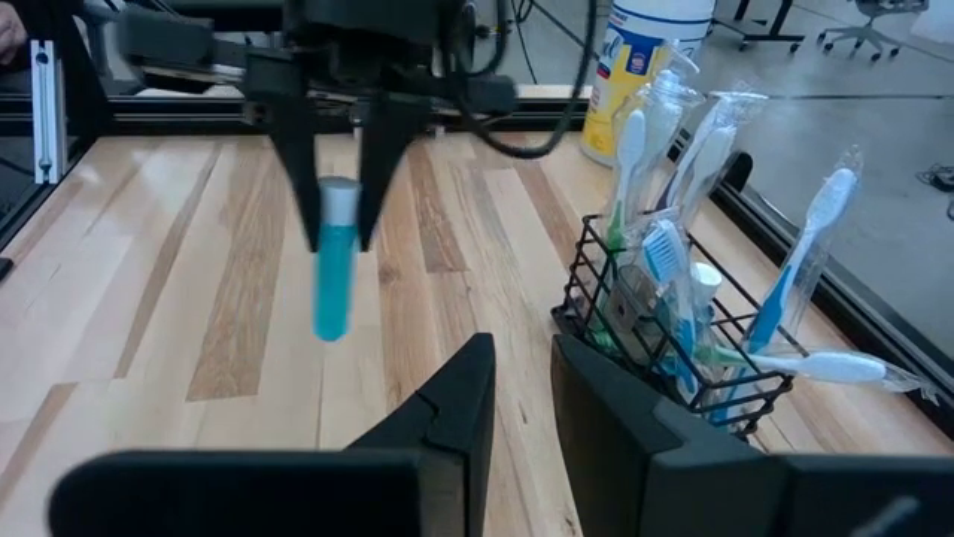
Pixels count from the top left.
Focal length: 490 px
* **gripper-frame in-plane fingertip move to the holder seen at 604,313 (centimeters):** 7.8 right; 9.1 down
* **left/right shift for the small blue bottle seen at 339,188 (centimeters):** 8.0 left
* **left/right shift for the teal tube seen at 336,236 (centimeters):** 8.3 left
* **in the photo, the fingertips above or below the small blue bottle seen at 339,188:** below
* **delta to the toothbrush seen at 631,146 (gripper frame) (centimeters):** 7.6 right; 2.5 up; 18.4 forward
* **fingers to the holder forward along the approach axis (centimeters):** 21.0
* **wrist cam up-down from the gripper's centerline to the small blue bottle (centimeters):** 0.9 up
